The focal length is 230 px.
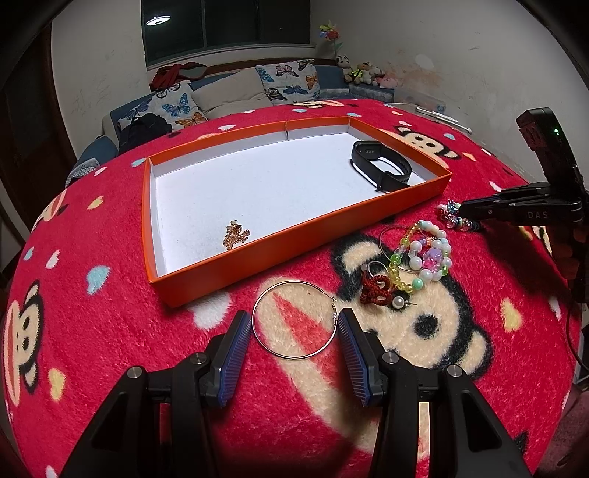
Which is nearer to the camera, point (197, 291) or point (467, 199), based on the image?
point (197, 291)

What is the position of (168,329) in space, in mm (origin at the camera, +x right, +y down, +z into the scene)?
(-78, 45, 118)

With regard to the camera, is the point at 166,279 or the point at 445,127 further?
the point at 445,127

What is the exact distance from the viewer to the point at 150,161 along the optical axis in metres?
0.203

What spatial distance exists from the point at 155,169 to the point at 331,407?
279 millimetres

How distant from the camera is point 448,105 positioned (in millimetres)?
1275

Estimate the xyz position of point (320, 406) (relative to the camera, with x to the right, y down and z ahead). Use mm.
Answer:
(13, 75, 94)

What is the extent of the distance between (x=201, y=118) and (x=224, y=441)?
1721 millimetres

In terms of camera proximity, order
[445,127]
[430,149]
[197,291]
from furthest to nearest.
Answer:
[445,127], [430,149], [197,291]

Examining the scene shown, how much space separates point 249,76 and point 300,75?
46.6cm

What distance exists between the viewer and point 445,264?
14.2 cm

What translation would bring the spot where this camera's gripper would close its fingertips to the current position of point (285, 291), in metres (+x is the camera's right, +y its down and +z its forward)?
(-0.006, -0.013, 0.007)

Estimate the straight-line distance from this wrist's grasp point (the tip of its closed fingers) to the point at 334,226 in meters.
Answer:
0.062

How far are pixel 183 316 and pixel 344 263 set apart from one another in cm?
11.0

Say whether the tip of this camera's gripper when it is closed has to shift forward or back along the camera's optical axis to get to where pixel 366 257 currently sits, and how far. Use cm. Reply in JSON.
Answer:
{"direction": "forward", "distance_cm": 2.4}

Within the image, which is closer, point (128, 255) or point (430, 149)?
point (128, 255)

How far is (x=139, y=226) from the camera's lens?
17.8cm

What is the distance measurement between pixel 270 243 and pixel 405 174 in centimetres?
19.1

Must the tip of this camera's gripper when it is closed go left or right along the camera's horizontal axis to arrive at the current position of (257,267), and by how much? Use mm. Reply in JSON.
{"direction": "left", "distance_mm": 23}

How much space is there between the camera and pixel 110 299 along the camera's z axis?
12.8cm

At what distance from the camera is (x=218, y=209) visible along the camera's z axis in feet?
0.600

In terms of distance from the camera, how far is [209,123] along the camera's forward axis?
1.207 ft

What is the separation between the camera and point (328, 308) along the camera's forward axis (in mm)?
130

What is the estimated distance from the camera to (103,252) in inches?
6.20

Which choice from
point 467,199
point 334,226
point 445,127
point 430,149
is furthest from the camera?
point 445,127

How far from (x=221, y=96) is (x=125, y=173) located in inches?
59.81

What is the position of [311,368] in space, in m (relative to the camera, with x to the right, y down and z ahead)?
(0.008, 0.059, 0.107)
